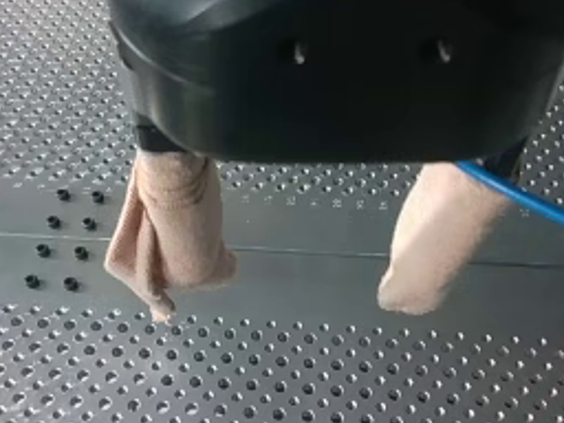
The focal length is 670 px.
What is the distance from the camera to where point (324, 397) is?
46.6cm

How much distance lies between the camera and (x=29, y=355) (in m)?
0.483

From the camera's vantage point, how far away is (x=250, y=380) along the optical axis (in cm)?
47.3

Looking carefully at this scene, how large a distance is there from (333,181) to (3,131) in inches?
12.40

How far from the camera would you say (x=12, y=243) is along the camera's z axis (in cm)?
54.7

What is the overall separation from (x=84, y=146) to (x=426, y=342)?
353 millimetres

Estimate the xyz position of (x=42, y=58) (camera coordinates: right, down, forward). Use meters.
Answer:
(-0.250, -0.160, 0.703)

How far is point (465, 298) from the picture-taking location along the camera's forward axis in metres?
0.520

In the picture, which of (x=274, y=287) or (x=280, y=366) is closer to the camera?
(x=280, y=366)

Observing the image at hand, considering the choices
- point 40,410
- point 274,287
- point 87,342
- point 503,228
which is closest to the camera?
point 40,410

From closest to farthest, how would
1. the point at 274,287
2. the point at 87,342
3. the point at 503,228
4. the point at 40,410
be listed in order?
the point at 40,410, the point at 87,342, the point at 274,287, the point at 503,228

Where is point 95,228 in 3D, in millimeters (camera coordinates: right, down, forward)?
(-156, 14, 559)

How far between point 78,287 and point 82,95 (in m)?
0.230

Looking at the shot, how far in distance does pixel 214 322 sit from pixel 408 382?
148 millimetres

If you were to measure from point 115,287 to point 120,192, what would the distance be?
0.101 metres

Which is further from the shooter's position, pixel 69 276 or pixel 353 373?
pixel 69 276

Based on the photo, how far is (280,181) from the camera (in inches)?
23.49

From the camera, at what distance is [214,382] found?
472 millimetres

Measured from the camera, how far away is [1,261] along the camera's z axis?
1.758 feet

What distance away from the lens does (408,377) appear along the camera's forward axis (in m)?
0.477

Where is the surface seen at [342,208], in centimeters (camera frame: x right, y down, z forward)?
(5.2, -0.3, 57.7)

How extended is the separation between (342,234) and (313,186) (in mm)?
59

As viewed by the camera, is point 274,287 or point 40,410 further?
point 274,287
